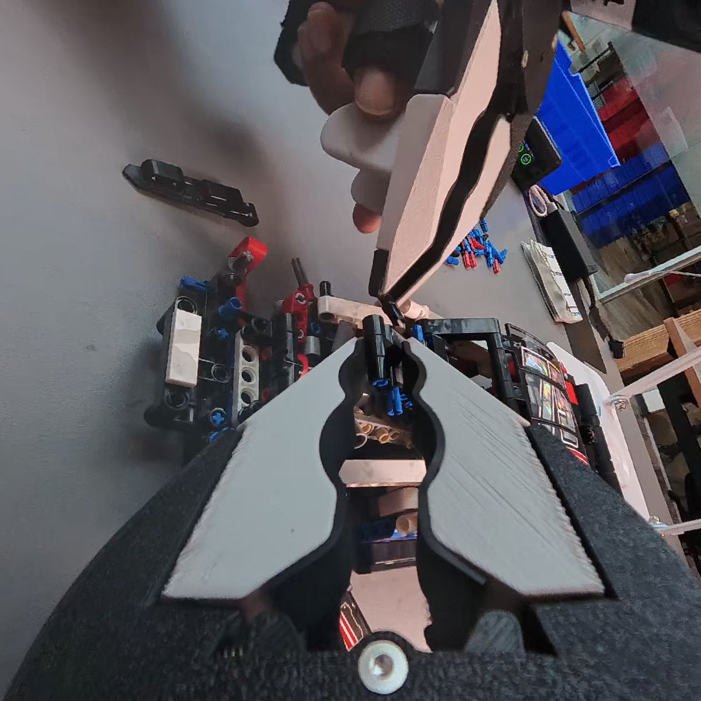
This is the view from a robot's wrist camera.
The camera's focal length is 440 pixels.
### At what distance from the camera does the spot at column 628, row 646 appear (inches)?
2.0 in

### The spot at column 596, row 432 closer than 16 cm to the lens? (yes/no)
No

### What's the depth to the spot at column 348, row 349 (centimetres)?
12.5 cm

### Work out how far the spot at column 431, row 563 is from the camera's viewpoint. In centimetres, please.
6.8 cm

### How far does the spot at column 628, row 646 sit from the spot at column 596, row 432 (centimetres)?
24.8 cm

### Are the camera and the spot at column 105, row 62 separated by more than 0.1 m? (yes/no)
Yes

